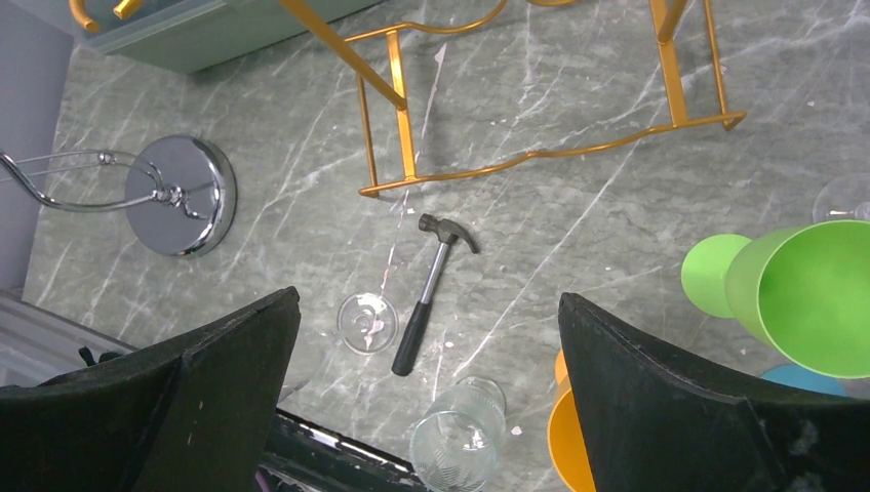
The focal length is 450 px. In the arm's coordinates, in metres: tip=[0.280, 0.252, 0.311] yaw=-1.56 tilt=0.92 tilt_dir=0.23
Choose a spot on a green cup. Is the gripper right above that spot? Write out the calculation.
Green cup: at (784, 281)
Where the gripper would land: (524, 269)
Gap right in the image ≈ 0.194 m
Gap up in the image ≈ -0.005 m
Image right, in the arm's axes = (cos(yaw), sin(yaw)) = (cos(-1.56), sin(-1.56)) = (0.011, -1.000)
Image up, in the arm's axes = (-sin(yaw), cos(yaw)) = (1.000, 0.011)
Move = gap right × image right + gap up × image up = 0.194 × (0.011, -1.000) + (-0.005) × (1.000, 0.011) = (-0.003, -0.194) m
Goal = tip + move = (0.280, 0.252) + (-0.003, -0.194) = (0.277, 0.058) m
Length of the move = √((-0.003)² + (-0.194)²) = 0.194 m
Lined up (within 0.02 m)? 0.194 ≥ 0.02, so no
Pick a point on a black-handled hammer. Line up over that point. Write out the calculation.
Black-handled hammer: at (445, 228)
Where the gripper would land: (524, 269)
Gap right in the image ≈ -0.075 m
Gap up in the image ≈ 0.041 m
Image right, in the arm's axes = (cos(yaw), sin(yaw)) = (cos(-1.56), sin(-1.56)) = (0.011, -1.000)
Image up, in the arm's axes = (-sin(yaw), cos(yaw)) = (1.000, 0.011)
Move = gap right × image right + gap up × image up = -0.075 × (0.011, -1.000) + 0.041 × (1.000, 0.011) = (0.040, 0.075) m
Goal = tip + move = (0.280, 0.252) + (0.040, 0.075) = (0.320, 0.327) m
Length of the move = √(0.040² + 0.075²) = 0.085 m
Lined up to begin with (within 0.02 m)? 0.085 ≥ 0.02, so no
